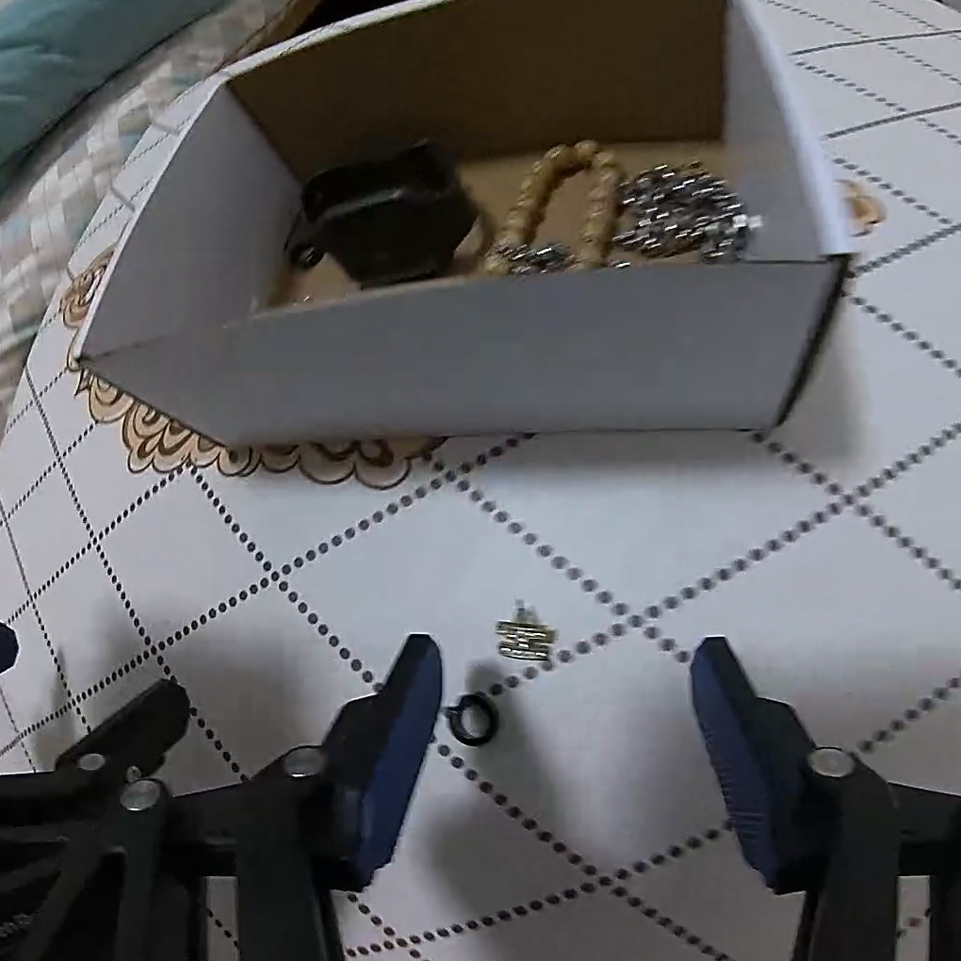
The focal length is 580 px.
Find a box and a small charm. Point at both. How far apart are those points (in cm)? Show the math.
Box: at (656, 66), depth: about 14.7 cm
Small charm: at (525, 636), depth: about 14.2 cm
Offset in the image plane: about 17.7 cm
Depth offset = 14.7 - 14.2 = 0.5 cm
Distance = sqrt(offset in the image plane^2 + depth offset^2) = sqrt(17.7^2 + 0.5^2) = 17.7 cm
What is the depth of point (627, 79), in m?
0.153
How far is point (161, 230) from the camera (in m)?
0.129
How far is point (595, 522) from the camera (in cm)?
14.7
